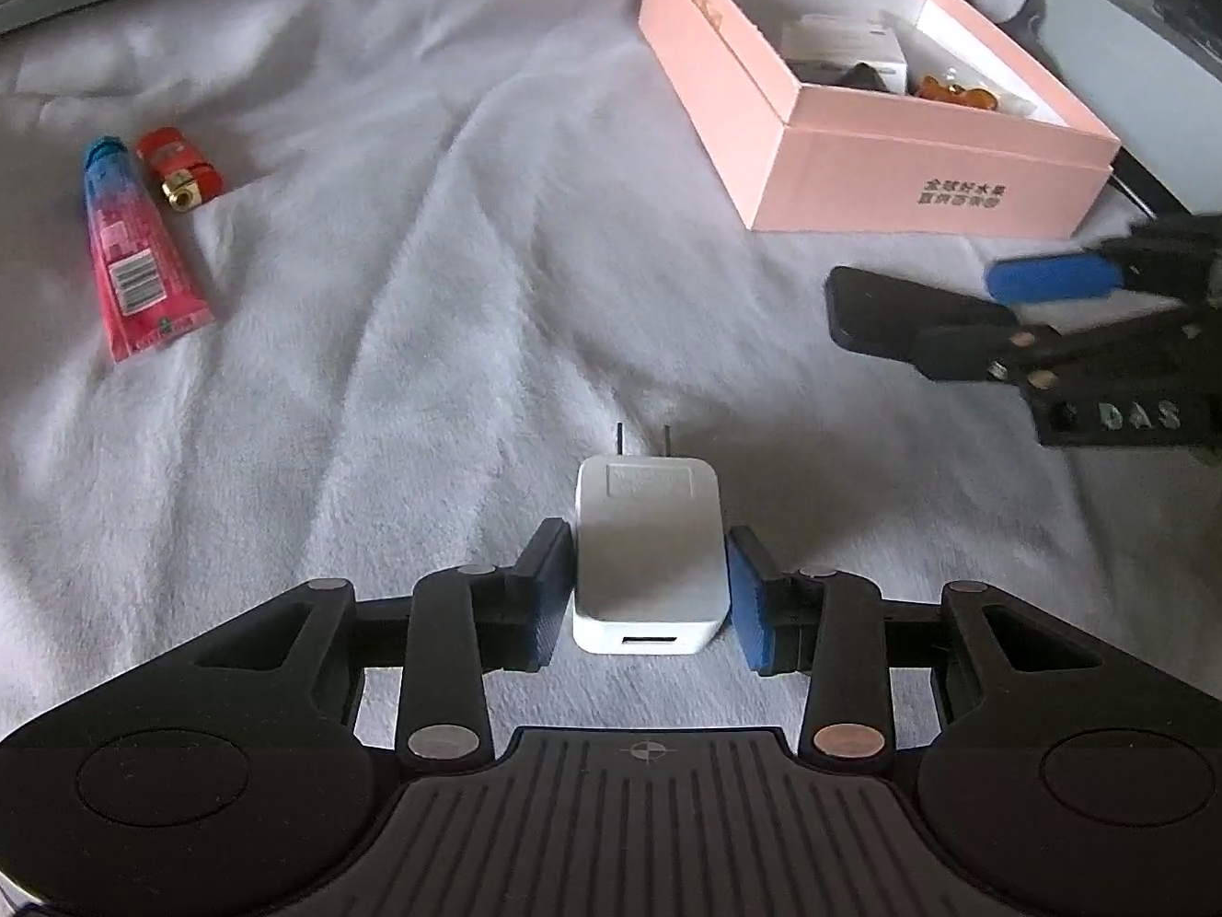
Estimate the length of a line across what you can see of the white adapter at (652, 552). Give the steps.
Real size ≈ 4.4 cm
Edge pixels: (650, 654), (654, 458)
Apparent size = sqrt((654 - 650)^2 + (654 - 458)^2) = 196 px
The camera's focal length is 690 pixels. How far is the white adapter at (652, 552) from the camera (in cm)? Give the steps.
Depth = focal length * real size / apparent size = 690 * 4.4 / 196 = 15.5 cm
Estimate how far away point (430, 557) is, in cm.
16.2
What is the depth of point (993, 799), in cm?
4.9
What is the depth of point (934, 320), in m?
0.236
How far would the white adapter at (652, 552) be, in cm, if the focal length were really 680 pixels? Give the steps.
Depth = focal length * real size / apparent size = 680 * 4.4 / 196 = 15.3 cm
